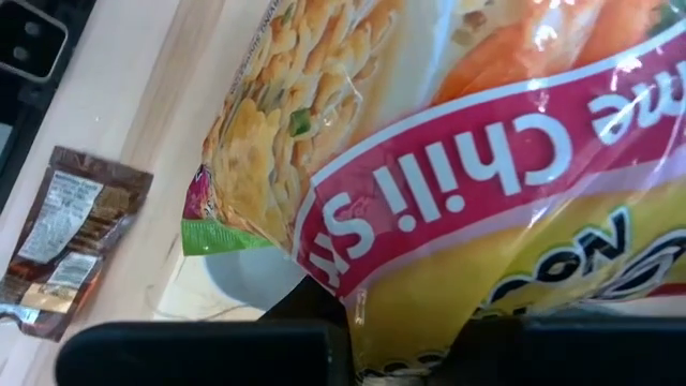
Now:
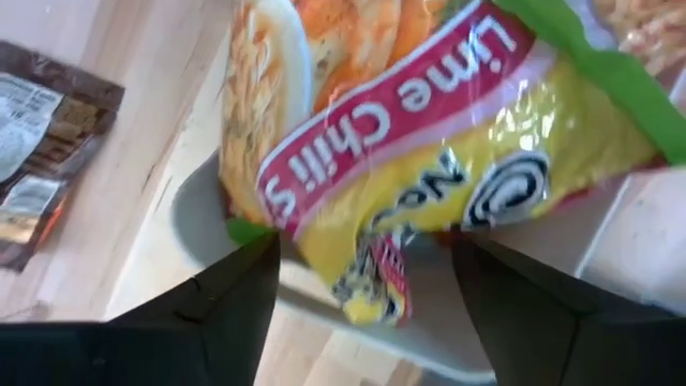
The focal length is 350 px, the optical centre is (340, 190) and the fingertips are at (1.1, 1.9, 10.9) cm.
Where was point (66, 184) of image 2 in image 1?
[102, 259]
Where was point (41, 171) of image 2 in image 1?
[83, 247]
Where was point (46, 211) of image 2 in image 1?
[84, 283]
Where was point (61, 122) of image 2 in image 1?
[101, 206]
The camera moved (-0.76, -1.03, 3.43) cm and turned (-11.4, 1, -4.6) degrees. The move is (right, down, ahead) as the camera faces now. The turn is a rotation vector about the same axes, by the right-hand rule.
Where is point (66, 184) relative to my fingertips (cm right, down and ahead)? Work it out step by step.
Match in image 1: (102, 259)
Lens distortion: small
Without the rotation = (102, 259) rotated by (11.4, -1, 4.6) degrees = (94, 170)
Disparity in x = 94 - 66 = 28 px
Pixels from centre = 94 - 340 = -246 px
Depth = (focal length × move right - pixels from centre × move ahead) / disparity = (350 × (-0.76) - (-246) × 3.43) / 28 = (-266 - (-843.78)) / 28 = 577.78 / 28 = 20.6 cm
Right of the camera ≈ -16.3 cm
Down from the camera ≈ -0.3 cm
From the fingertips = (right, down, depth) - fingertips = (-16.3, -0.3, 20.6) - (1.1, 1.9, 10.9) = (-17.4, -2.2, 9.7) cm
Between the fingers? no
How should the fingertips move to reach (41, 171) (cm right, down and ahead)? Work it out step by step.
Match in image 1: (83, 247)
Lens distortion: small
Without the rotation = (83, 247) rotated by (11.4, -1, 4.6) degrees = (74, 156)
Disparity in x = 74 - 41 = 33 px
Pixels from centre = 74 - 340 = -266 px
Depth = (focal length × move right - pixels from centre × move ahead) / disparity = (350 × (-0.76) - (-266) × 3.43) / 33 = (-266 - (-912.38)) / 33 = 646.38 / 33 = 19.6 cm
Right of the camera ≈ -17.0 cm
Down from the camera ≈ -1.1 cm
From the fingertips = (right, down, depth) - fingertips = (-17.0, -1.1, 19.6) - (1.1, 1.9, 10.9) = (-18.1, -3.0, 8.7) cm
Between the fingers? no
